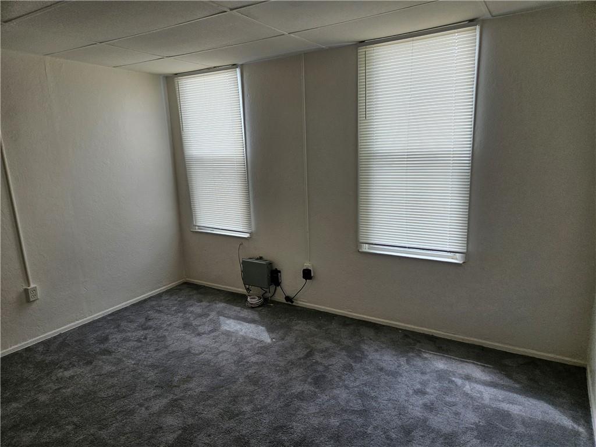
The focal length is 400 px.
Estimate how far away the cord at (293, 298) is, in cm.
383.1
